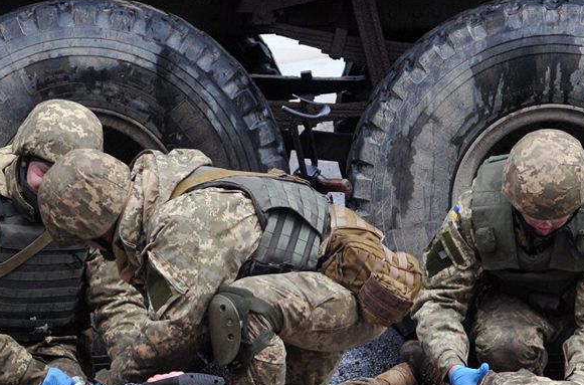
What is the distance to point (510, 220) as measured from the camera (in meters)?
4.87

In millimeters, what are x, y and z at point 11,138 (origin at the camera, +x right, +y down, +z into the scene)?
(-1114, -215, 5757)

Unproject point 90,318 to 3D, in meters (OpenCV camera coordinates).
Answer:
(-0.74, 0.46, 5.29)

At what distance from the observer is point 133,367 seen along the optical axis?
14.3ft

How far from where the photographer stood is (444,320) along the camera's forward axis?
506 centimetres

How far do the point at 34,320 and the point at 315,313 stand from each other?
1.07 metres

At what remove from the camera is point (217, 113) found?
5732mm

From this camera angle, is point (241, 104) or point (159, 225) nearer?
point (159, 225)

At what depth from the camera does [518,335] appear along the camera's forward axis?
5.00 meters

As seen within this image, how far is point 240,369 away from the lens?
442 cm

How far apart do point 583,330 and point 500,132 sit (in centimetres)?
113

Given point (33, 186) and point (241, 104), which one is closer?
point (33, 186)

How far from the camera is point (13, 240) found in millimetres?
4841

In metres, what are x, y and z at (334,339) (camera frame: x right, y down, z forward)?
(0.14, 0.47, 4.65)

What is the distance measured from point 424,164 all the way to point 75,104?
146cm

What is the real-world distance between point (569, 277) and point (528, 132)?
3.83 ft

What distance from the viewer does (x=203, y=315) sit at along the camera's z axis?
4330mm

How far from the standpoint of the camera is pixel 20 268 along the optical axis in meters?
4.88

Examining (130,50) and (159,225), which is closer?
(159,225)

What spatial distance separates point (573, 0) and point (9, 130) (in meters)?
2.29

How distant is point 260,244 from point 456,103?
1497 mm
